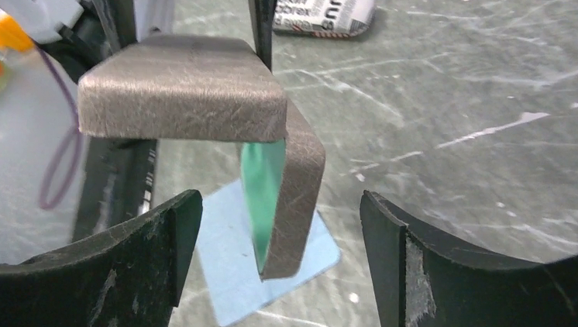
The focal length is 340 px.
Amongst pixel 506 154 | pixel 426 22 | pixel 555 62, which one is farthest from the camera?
pixel 426 22

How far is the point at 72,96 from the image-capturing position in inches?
23.98

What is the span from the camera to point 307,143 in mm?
125

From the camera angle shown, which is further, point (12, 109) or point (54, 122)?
point (12, 109)

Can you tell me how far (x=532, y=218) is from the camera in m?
0.265

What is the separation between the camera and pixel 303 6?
0.435 m

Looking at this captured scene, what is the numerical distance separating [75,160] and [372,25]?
18.68 inches

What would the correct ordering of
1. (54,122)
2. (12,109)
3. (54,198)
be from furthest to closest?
(12,109) > (54,122) > (54,198)

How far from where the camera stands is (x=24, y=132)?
2.006 feet

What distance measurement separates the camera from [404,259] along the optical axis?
9.1cm

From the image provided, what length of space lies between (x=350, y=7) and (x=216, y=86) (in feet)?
1.161

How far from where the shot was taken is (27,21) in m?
0.377

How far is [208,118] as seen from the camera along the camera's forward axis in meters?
0.106

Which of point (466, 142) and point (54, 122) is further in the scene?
point (54, 122)

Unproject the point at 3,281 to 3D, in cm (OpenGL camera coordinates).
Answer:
(-4.1, -1.7, -4.9)

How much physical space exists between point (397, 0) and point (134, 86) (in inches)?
16.69

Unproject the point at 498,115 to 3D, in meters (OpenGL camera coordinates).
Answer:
(0.198, 0.045, -0.313)

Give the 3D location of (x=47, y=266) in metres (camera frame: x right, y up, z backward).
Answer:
(-0.048, -0.021, -0.067)

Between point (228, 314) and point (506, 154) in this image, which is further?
point (228, 314)

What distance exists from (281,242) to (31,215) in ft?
1.694

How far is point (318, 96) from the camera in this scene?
0.403 m

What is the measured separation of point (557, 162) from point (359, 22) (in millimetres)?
252

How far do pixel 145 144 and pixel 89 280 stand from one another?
0.441m
